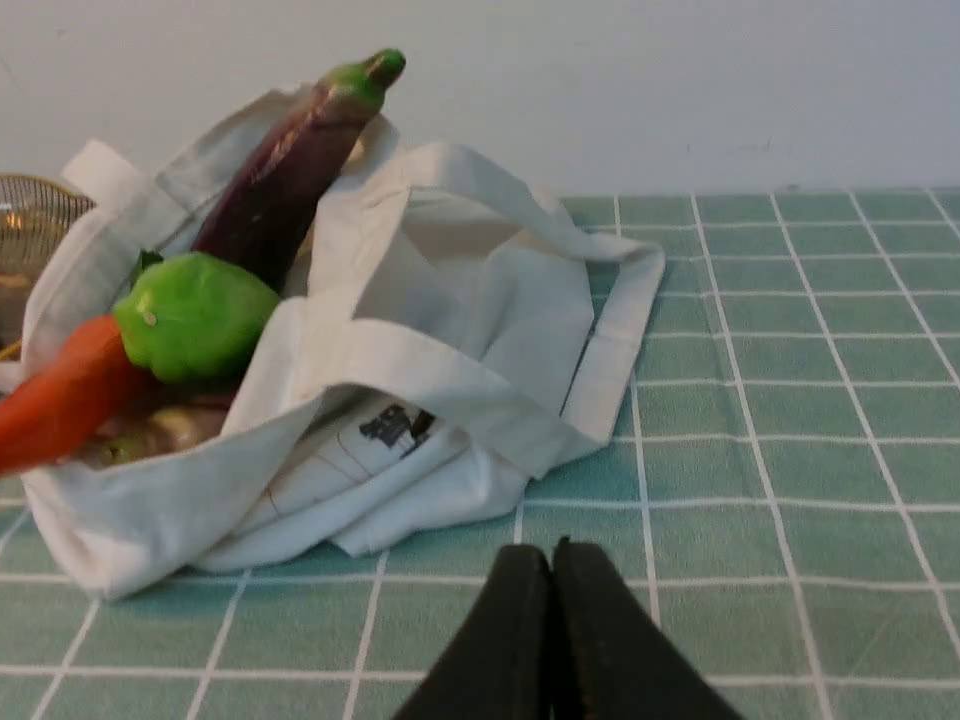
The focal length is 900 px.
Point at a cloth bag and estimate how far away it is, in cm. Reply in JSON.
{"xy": [437, 376], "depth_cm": 29.2}
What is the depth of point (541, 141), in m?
0.536
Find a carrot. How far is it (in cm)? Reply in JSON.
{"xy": [37, 426], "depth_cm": 28.3}
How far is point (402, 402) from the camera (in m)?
0.306
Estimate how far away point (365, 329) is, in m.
0.297
